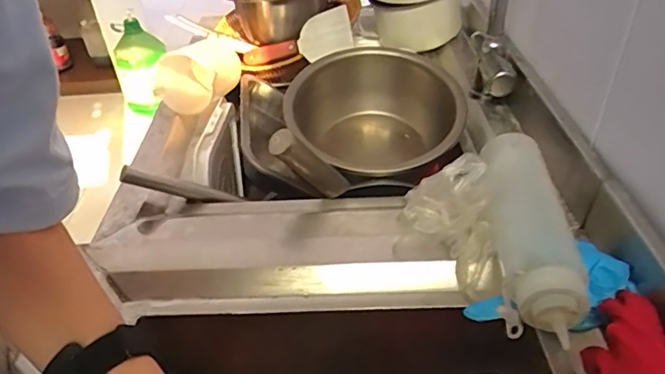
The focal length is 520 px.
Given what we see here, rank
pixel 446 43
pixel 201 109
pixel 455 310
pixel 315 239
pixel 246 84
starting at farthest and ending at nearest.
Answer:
pixel 446 43
pixel 246 84
pixel 201 109
pixel 315 239
pixel 455 310

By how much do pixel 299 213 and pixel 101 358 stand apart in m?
0.318

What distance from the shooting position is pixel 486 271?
0.500m

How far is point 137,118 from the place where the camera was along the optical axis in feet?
7.390

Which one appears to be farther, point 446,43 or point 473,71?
point 446,43

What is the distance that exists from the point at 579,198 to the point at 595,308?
19.3 cm

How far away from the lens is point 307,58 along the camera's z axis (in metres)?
0.857

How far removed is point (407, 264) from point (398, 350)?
0.092 metres

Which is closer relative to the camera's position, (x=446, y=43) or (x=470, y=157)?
(x=470, y=157)

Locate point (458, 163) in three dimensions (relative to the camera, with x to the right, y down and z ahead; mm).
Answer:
(130, -24, 530)

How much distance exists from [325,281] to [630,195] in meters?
0.308

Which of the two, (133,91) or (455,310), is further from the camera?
(133,91)

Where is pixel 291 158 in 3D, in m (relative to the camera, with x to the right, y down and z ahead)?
(-0.044, -0.031, 0.555)

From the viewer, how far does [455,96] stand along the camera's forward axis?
29.30 inches

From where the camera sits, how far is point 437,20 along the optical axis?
905mm

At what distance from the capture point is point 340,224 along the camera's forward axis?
569 mm

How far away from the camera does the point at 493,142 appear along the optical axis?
0.574 m

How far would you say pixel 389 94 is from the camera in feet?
2.771

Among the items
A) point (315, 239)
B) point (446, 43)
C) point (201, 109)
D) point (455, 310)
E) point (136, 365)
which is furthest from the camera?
point (446, 43)

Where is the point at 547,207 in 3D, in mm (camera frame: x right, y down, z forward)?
(196, 18, 470)

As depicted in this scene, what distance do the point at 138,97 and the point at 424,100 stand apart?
5.653 ft

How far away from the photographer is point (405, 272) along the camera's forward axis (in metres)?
0.521

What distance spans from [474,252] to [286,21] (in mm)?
552
